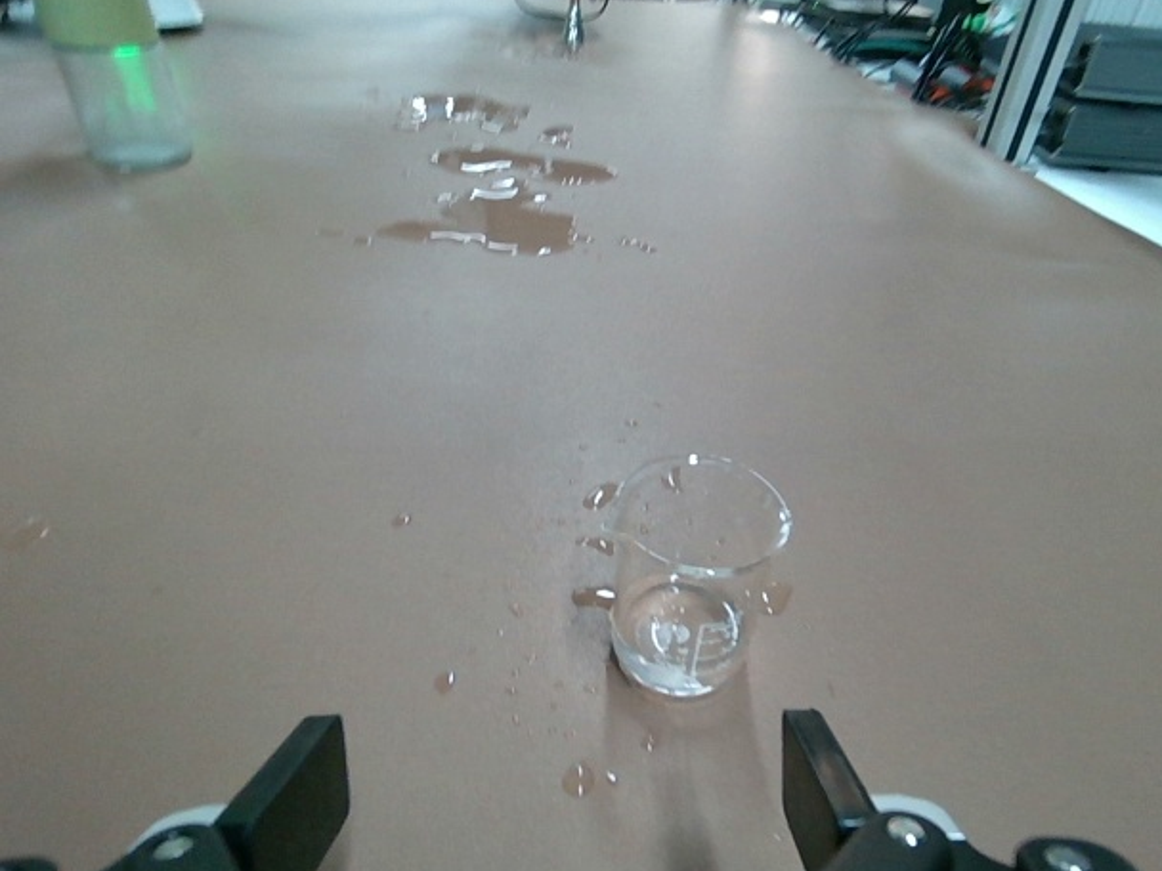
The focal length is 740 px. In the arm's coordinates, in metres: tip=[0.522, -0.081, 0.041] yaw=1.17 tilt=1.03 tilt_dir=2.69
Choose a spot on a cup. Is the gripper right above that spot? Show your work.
Cup: pixel (664, 612)
Going straight down, the gripper lands at: (561, 830)
Gap right in the image ≈ 0.032 m
Gap up in the image ≈ 0.067 m
Image right, in the arm's axes = (cos(yaw), sin(yaw)) = (cos(1.17), sin(1.17)) = (0.390, 0.921)
Image up, in the arm's axes = (-sin(yaw), cos(yaw)) = (-0.921, 0.390)
Move = gap right × image right + gap up × image up = 0.032 × (0.390, 0.921) + 0.067 × (-0.921, 0.390) = (-0.049, 0.056) m
New position = tip + move = (0.522, -0.081) + (-0.049, 0.056) = (0.473, -0.025) m
Length of the move = √((-0.049)² + 0.056²) = 0.074 m
Lined up (within 0.02 m)? 0.074 ≥ 0.02, so no
